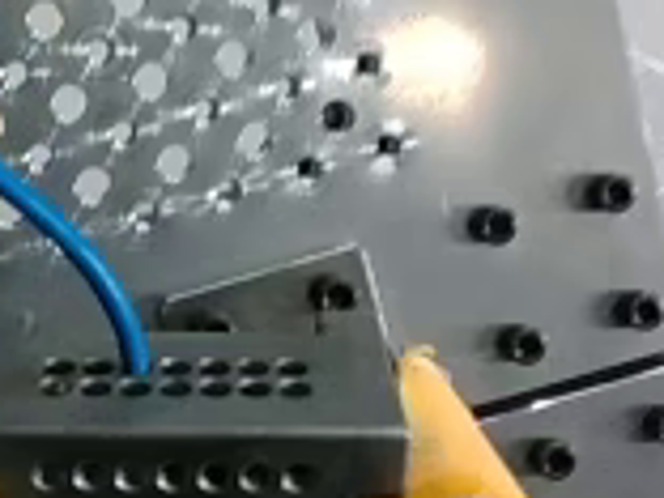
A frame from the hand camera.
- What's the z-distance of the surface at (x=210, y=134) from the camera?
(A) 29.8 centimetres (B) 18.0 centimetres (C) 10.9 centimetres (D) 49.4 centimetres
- A
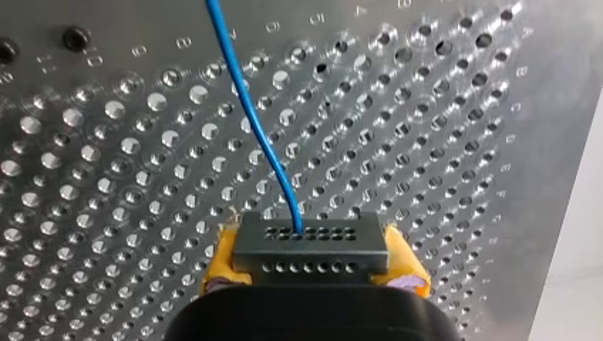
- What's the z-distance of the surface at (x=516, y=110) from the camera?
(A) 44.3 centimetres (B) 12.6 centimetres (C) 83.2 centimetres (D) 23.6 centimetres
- D
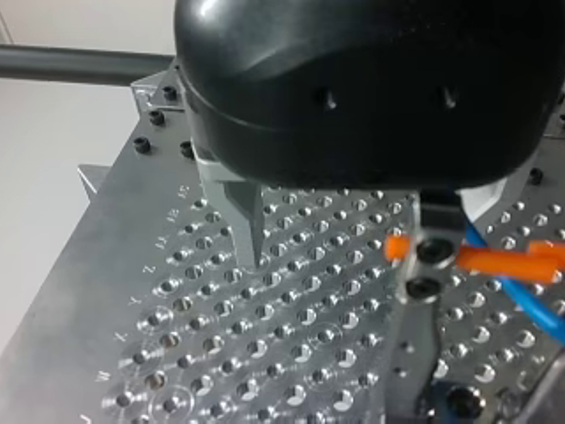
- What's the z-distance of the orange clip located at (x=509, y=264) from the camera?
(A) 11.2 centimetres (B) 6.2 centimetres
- B
